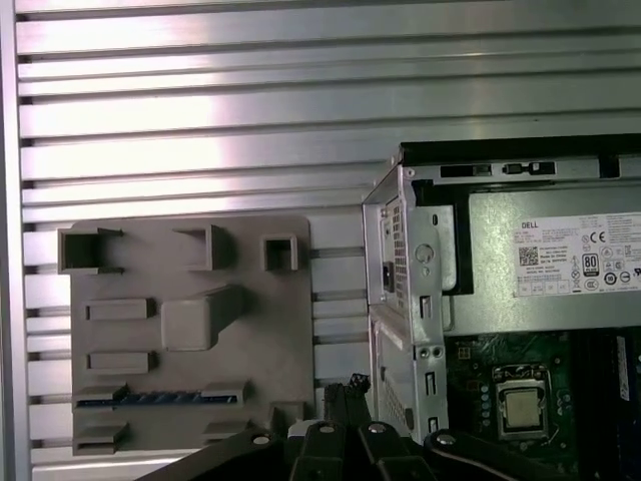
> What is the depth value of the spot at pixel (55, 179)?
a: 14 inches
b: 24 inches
a
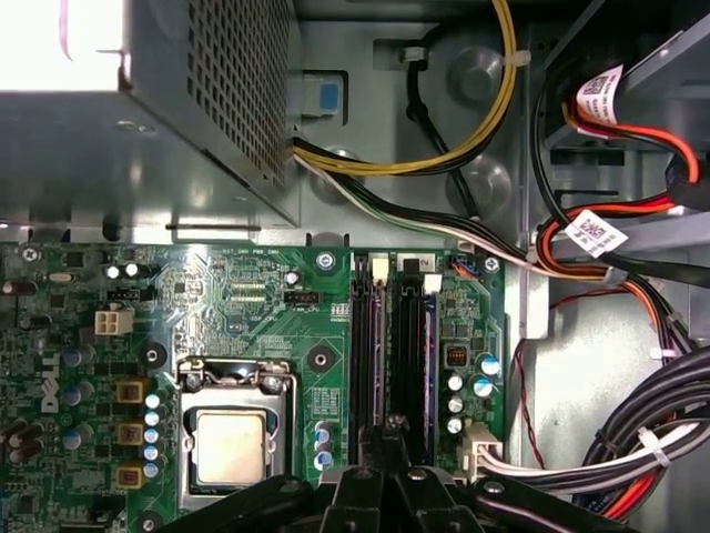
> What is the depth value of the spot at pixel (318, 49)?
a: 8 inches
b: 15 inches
a
